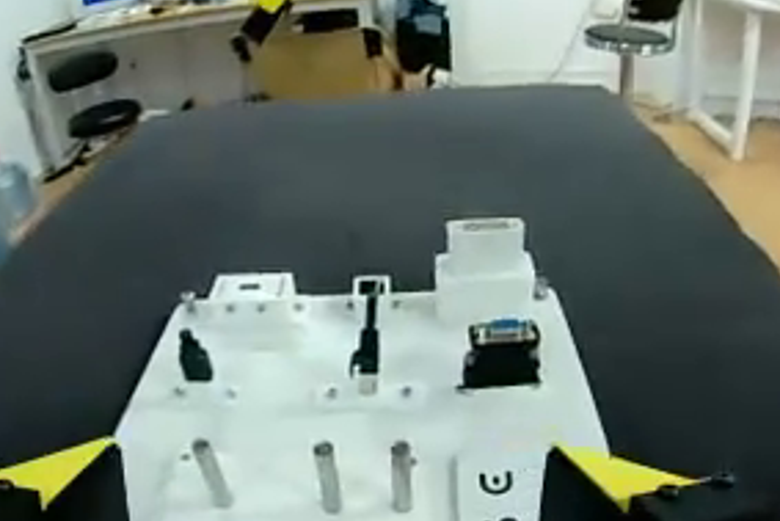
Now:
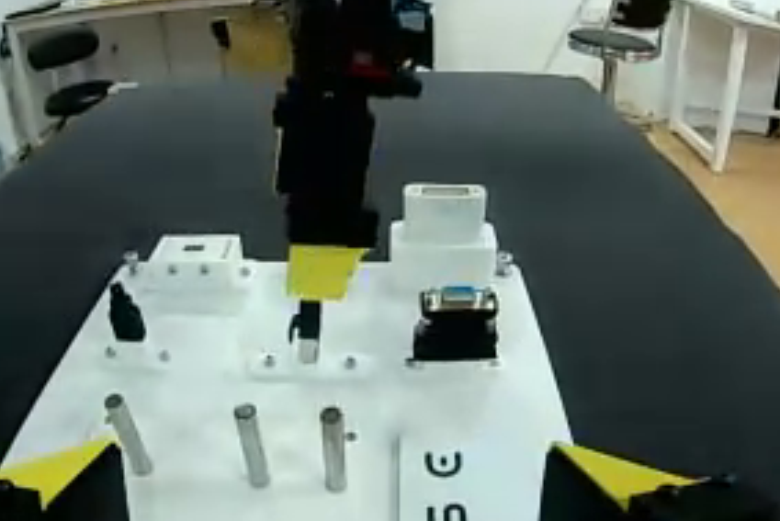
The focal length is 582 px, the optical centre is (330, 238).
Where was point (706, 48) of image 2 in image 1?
[720, 35]
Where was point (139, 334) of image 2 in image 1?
[207, 375]
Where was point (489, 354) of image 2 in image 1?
[532, 378]
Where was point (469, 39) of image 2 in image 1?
[487, 39]
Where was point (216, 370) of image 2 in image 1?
[282, 404]
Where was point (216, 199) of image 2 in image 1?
[261, 233]
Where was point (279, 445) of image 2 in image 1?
[350, 473]
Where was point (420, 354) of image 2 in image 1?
[469, 381]
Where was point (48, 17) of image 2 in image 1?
[65, 39]
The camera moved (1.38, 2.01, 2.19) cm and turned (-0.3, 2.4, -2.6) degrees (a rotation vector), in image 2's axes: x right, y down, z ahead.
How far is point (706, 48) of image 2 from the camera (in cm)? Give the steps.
Same point in image 1: (720, 35)
Lens distortion: too large to triangulate
Estimated depth ~ 248.0 cm
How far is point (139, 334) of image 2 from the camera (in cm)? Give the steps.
Same point in image 1: (207, 375)
Lens distortion: too large to triangulate
Estimated depth ~ 27.4 cm
